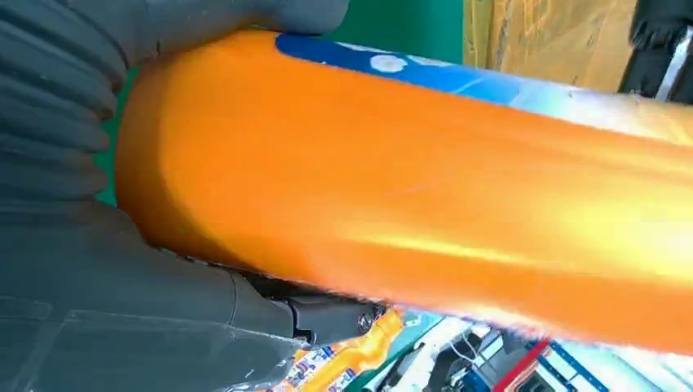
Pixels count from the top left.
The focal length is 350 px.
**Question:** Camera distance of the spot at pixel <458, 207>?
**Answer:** About 3.3 in

